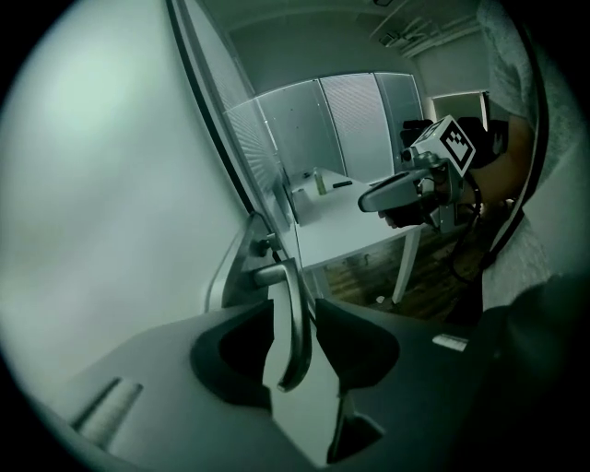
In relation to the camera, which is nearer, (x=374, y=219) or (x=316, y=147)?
(x=374, y=219)

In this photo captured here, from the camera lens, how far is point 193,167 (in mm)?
133

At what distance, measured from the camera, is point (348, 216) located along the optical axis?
0.692 m

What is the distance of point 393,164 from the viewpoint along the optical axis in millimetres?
2435

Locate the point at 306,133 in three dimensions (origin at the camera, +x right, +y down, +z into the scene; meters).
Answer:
(0.202, -1.757, 2.142)

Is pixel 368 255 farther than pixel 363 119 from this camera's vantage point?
No

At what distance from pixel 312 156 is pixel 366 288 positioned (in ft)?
7.525

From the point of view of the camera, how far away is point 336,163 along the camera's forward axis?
2.432 m

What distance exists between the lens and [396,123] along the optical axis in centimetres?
200.2

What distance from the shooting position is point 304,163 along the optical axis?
241.7cm

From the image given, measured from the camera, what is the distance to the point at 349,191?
947 millimetres

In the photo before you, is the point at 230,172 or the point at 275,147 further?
the point at 275,147

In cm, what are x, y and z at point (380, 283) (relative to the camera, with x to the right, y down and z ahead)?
(73.3, 43.8, 105.0)

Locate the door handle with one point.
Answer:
[293,343]

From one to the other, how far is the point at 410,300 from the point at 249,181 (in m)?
1.246

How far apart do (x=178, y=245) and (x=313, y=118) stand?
280.8 centimetres

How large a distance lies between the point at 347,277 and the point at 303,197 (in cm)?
84.3

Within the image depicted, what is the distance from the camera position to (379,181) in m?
2.616
